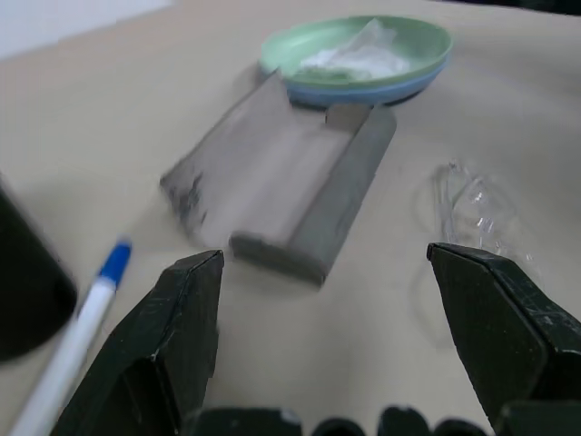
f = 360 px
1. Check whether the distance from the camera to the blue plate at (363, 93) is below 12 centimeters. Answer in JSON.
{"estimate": false}
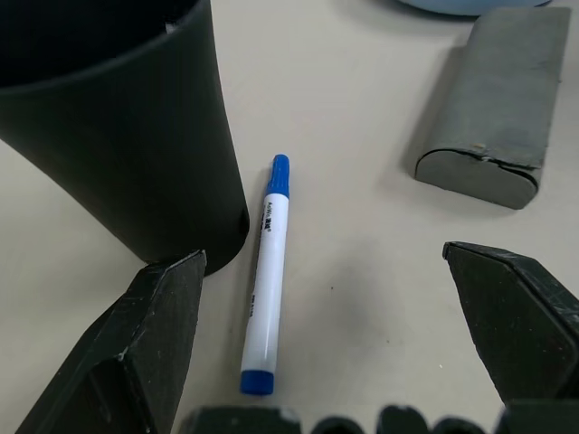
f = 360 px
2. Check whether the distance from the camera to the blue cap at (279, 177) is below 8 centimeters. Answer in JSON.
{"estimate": false}
